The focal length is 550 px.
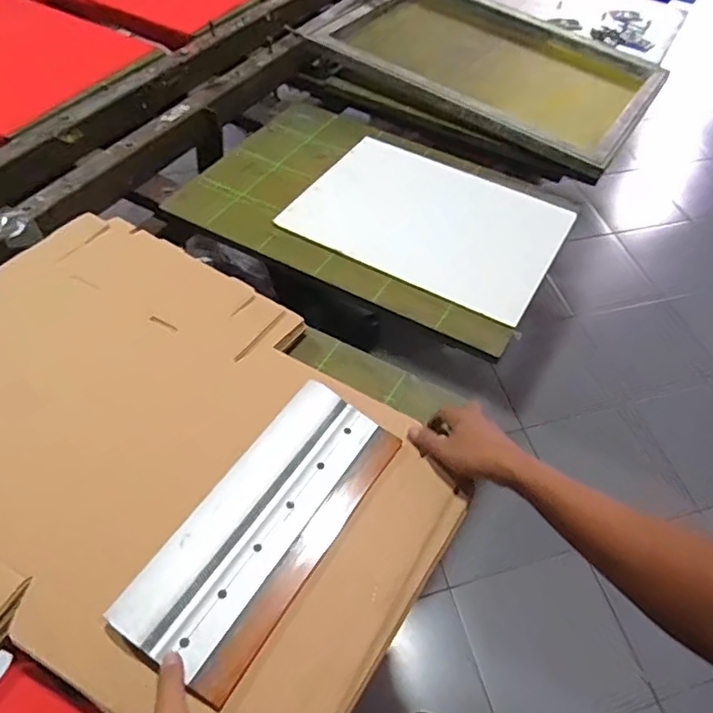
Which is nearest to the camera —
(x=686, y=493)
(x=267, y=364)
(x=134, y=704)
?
(x=134, y=704)

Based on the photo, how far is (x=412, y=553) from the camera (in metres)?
0.53

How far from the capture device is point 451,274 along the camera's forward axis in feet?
3.70

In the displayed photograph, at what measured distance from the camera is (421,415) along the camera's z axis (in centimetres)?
67.0

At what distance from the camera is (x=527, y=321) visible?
2.20 m

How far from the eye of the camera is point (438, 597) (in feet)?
4.61

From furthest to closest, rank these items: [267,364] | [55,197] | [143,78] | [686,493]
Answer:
[686,493], [143,78], [55,197], [267,364]

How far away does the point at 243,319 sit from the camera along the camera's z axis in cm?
71.3

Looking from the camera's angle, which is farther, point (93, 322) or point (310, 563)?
point (93, 322)

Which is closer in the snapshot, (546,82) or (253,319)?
(253,319)

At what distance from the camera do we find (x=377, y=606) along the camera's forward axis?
50.5 centimetres

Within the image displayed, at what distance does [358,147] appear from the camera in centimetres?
102.4

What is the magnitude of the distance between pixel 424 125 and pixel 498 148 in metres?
0.17

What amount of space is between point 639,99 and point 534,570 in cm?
116.9

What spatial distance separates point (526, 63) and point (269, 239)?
32.50 inches

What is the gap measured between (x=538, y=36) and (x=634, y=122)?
377 millimetres

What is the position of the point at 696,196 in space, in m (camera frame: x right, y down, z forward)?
(1.531, -0.715, 2.388)

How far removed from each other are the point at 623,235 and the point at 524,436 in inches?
50.07

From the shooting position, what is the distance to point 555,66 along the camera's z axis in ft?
4.01

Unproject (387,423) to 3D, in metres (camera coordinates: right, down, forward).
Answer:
(0.037, 0.078, 0.622)

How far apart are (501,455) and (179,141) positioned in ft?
2.59

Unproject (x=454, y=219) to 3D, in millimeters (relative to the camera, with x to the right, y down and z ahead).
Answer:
(192, -262, 1067)
